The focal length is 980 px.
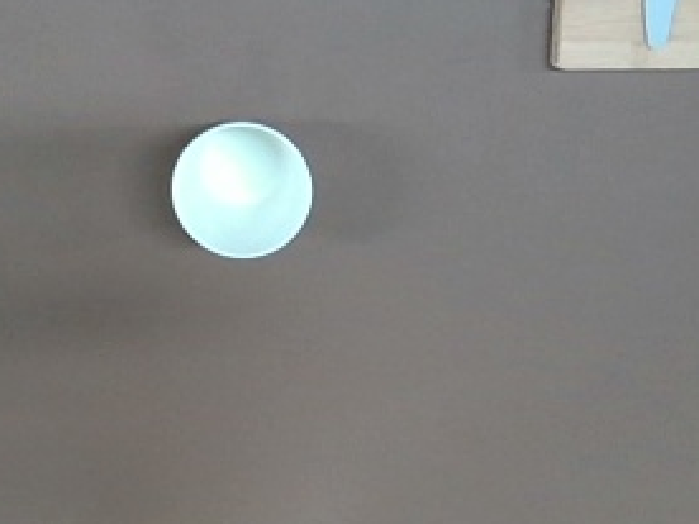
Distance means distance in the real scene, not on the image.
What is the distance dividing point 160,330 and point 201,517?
14.0 centimetres

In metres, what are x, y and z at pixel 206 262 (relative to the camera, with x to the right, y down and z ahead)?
(-0.092, 0.000, 0.620)

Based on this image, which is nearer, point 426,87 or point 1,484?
point 426,87

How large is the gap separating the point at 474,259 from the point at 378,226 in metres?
0.065

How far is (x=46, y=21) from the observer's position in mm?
570

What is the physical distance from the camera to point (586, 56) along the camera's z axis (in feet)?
1.962

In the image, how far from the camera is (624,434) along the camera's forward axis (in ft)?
2.235

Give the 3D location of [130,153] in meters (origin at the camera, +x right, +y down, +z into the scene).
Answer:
(-0.136, -0.067, 0.596)

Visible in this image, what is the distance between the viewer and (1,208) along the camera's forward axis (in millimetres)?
597

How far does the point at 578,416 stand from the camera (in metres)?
0.674

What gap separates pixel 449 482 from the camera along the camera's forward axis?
2.230 feet

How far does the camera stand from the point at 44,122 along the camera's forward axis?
0.586m

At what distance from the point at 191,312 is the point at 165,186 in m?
0.085

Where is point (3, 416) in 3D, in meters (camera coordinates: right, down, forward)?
(-0.233, 0.104, 0.636)

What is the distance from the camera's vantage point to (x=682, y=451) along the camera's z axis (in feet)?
2.260

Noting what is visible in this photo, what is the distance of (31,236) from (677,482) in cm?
46.2

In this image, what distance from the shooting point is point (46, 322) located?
24.45 inches

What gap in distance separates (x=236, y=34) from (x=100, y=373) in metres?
0.237

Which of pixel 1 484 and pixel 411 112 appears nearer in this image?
pixel 411 112

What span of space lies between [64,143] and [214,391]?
0.189 metres
